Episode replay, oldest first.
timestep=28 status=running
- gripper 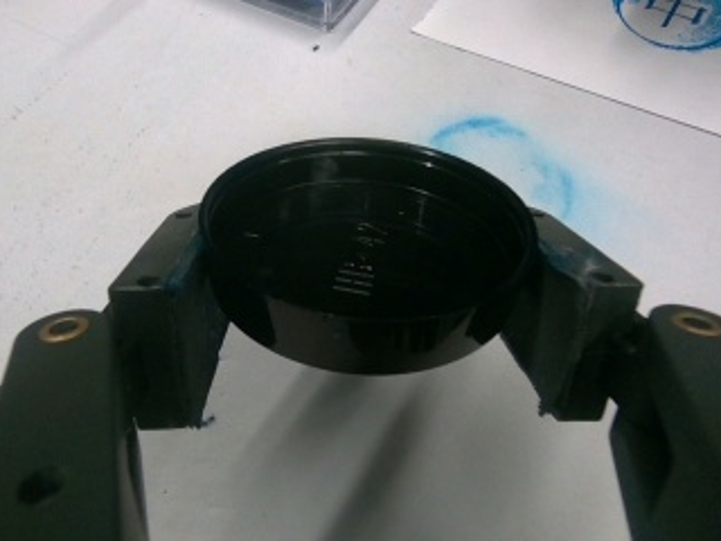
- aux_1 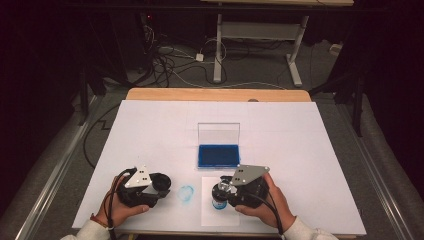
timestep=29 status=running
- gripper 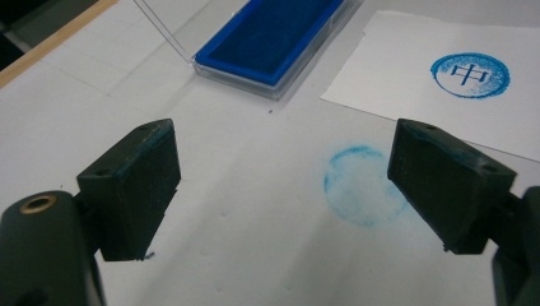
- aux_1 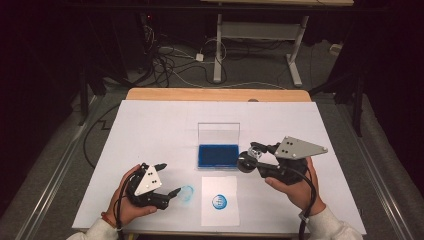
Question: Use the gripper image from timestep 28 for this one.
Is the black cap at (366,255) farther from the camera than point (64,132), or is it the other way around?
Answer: The more distant is point (64,132).

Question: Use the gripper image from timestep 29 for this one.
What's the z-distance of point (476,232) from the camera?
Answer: 7.0 centimetres from the camera.

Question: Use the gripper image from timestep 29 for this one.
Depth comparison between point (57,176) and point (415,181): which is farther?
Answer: Point (57,176) lies farther out.

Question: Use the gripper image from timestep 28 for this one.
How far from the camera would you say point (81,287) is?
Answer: Roughly 13.9 centimetres from the viewpoint.

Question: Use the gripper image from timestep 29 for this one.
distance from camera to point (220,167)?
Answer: Around 18.4 centimetres.

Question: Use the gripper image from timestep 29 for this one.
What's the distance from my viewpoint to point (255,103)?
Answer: The camera is 20.9 centimetres from point (255,103).

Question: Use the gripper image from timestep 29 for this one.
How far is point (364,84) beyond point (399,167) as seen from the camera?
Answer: My estimate is 10.0 centimetres.

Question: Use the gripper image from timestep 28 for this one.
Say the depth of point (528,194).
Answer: Roughly 15.2 centimetres.

